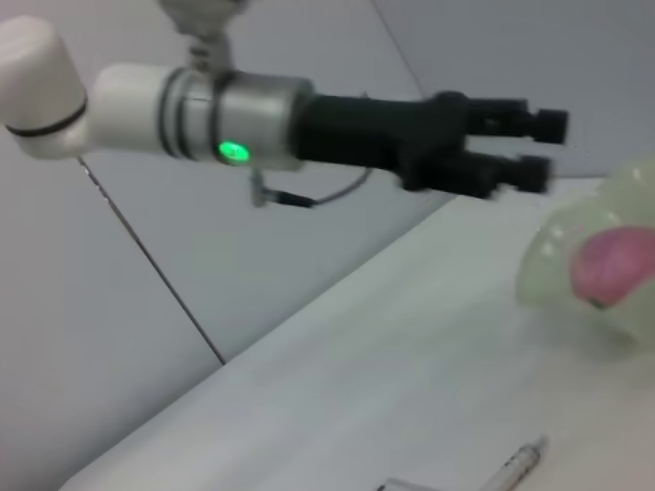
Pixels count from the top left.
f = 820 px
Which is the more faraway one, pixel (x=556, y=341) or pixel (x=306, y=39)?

pixel (x=306, y=39)

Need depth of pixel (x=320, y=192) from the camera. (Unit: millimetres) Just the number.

961

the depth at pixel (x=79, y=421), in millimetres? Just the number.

870

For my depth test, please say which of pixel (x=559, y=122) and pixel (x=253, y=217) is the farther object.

pixel (x=253, y=217)

